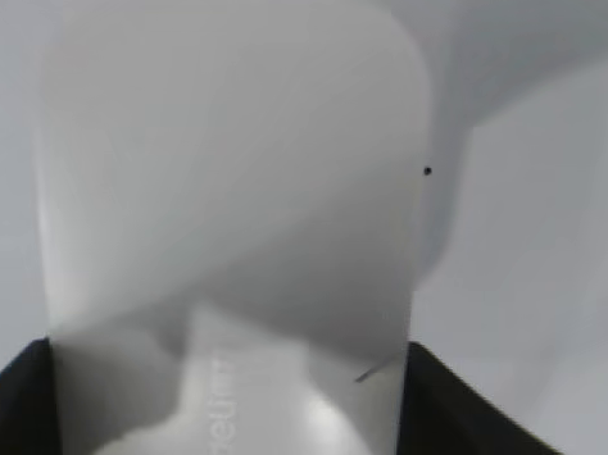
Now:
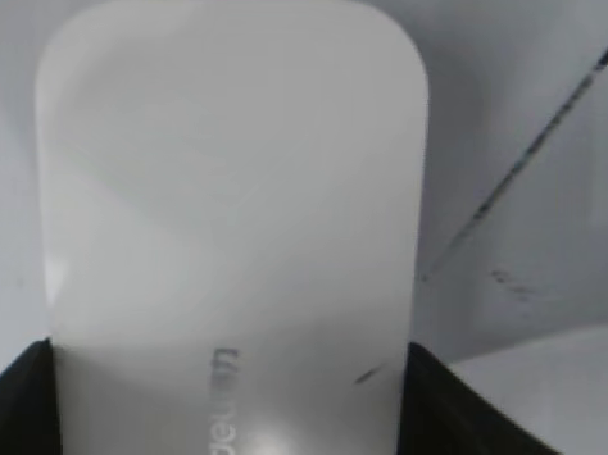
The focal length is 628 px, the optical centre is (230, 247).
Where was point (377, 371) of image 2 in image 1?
moved
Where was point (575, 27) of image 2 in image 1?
out of view
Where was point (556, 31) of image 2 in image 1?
out of view
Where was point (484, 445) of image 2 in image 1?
on the gripper
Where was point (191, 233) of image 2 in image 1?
out of view
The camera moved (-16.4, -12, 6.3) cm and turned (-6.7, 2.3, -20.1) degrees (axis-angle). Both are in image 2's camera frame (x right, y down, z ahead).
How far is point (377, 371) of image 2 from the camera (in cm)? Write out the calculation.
In image 1: it moved, so can't triangulate
Depth ≈ 10.4 cm
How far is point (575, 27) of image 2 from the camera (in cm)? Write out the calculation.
In image 1: out of view, so can't triangulate
Depth ≈ 11.8 cm
